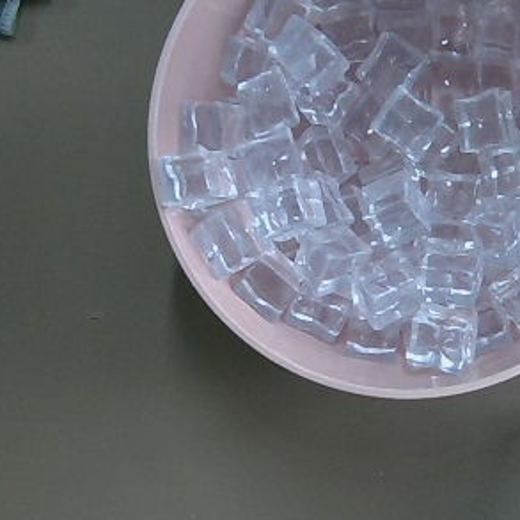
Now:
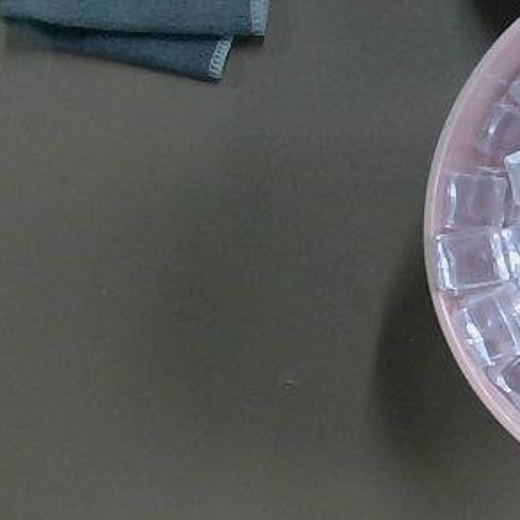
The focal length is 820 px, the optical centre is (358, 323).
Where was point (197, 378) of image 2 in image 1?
[11, 319]
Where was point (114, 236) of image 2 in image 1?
out of view
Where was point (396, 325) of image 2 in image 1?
hidden
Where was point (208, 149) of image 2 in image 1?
[6, 103]
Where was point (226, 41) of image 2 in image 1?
out of view
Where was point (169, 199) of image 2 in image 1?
out of view
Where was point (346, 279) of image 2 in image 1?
[141, 217]
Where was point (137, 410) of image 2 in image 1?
out of view
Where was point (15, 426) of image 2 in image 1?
out of view
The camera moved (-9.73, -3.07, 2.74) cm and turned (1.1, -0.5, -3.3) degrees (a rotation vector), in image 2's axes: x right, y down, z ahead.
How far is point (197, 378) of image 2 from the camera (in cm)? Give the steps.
Same point in image 1: (11, 319)
Lens distortion: small
Without the rotation = (11, 319) rotated by (-1.1, 0.5, 3.3) degrees = (20, 315)
Shift in x = 20 − 197 = -177 px
Pixels from centre = 20 − 358 = -338 px
Depth = (focal length × move right − pixels from centre × move ahead) / shift = (820 × (-9.73) − (-338) × 2.74) / (-177) = (-7978.6 − (-926.12)) / (-177) = -7052.48 / (-177) = 39.8 cm
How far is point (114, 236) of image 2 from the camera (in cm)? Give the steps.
Same point in image 1: out of view, so can't triangulate
Depth by eye ≈ 40.2 cm
